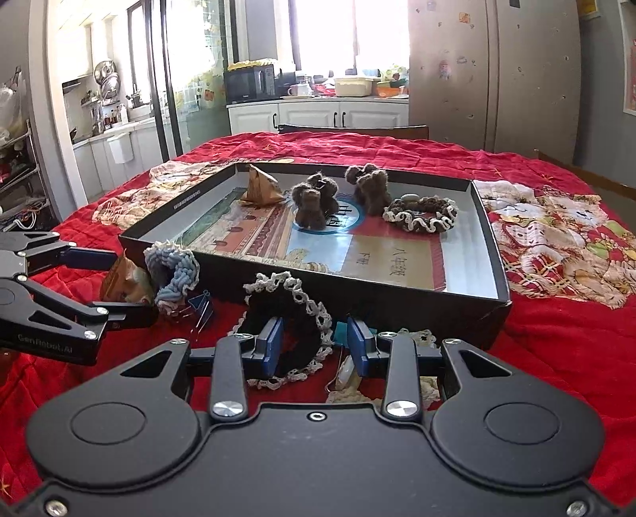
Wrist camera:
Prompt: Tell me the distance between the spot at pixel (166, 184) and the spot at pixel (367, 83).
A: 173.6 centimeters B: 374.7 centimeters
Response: A

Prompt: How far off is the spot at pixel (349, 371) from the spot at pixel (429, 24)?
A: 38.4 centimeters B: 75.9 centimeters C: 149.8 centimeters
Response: C

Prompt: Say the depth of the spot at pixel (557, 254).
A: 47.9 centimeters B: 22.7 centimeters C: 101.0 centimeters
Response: B

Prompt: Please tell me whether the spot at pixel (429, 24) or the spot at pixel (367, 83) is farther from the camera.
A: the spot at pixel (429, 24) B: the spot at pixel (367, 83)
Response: B

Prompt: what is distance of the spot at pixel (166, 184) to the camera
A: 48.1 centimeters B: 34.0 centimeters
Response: A

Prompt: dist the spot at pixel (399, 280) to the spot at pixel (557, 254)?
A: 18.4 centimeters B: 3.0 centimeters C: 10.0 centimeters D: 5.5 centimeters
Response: A

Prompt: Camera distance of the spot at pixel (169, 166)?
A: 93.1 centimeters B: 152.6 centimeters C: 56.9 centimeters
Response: C

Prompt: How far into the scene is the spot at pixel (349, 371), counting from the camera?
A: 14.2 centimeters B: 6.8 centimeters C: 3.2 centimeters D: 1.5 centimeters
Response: A

